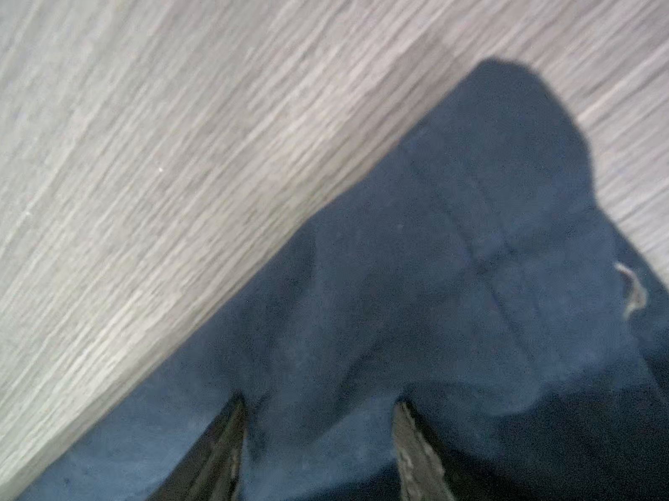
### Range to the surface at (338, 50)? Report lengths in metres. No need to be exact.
0.07

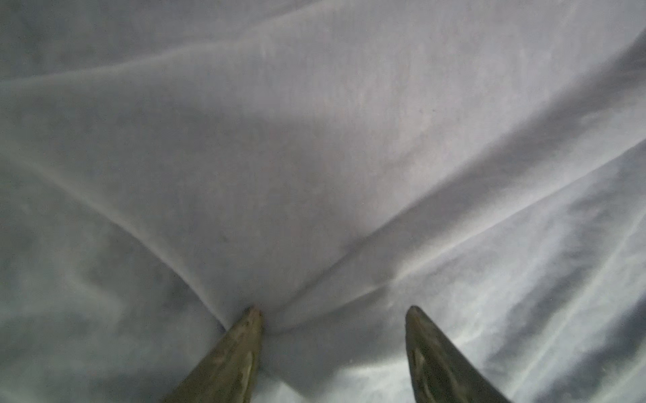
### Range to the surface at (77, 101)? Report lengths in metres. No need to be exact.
0.07

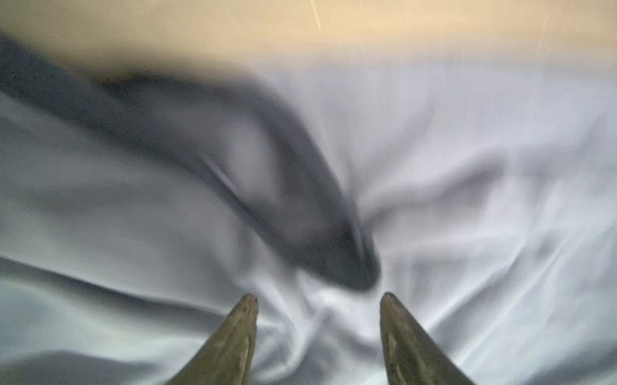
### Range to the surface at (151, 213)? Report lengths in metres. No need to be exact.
0.11

